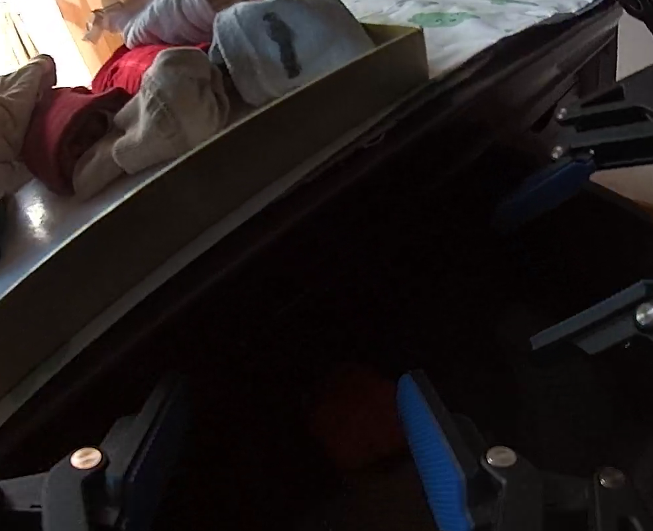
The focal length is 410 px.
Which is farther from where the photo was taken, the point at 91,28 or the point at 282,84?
the point at 91,28

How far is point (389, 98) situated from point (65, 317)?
14.9 centimetres

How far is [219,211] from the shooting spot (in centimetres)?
13.0

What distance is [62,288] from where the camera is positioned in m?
0.100

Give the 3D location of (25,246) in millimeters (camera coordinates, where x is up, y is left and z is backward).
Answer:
(11, 150, -165)

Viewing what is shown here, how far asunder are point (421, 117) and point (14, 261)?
0.655ft

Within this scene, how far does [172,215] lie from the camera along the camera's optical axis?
0.118 meters

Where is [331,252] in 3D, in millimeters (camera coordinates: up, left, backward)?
(5, -2, -155)

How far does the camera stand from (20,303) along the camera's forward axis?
0.300 feet

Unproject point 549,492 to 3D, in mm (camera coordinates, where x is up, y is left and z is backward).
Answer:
(-45, -46, -64)

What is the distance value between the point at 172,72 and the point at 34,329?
4.63 inches

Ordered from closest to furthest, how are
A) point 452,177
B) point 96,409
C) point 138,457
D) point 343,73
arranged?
point 138,457, point 96,409, point 343,73, point 452,177

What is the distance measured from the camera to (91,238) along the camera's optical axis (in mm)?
102

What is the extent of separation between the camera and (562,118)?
173 millimetres

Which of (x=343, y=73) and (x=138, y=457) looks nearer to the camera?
(x=138, y=457)

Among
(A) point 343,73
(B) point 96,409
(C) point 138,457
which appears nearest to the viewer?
(C) point 138,457

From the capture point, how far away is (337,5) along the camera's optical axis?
0.163 meters

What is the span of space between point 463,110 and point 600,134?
6.8 cm

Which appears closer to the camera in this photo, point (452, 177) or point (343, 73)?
point (343, 73)

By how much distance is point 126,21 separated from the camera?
0.716ft

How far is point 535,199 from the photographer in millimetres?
177

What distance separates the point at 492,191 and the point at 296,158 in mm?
117

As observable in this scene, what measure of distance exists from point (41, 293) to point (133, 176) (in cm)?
9.4
